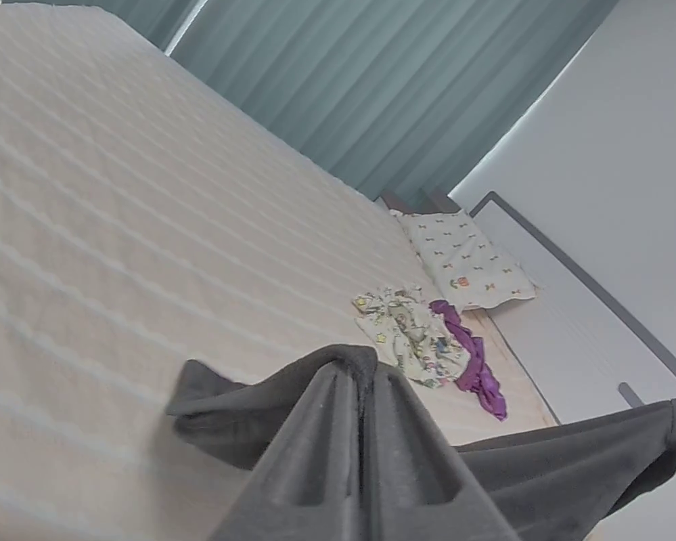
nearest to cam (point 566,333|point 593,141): point 566,333
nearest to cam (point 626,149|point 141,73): point 141,73
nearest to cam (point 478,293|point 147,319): point 147,319
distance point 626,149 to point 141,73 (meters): 1.94
